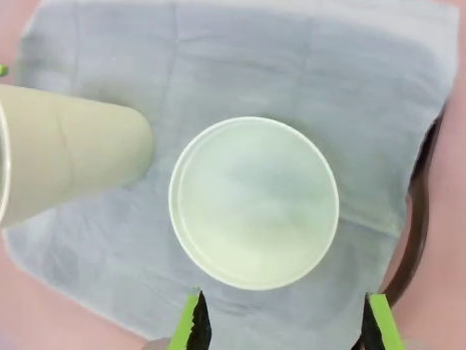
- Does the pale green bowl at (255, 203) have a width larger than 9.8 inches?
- No
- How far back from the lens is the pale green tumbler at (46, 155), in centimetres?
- 16.5 centimetres
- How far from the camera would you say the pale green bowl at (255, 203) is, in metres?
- 0.270 metres
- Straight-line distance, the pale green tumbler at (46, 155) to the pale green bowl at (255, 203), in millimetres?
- 151 millimetres
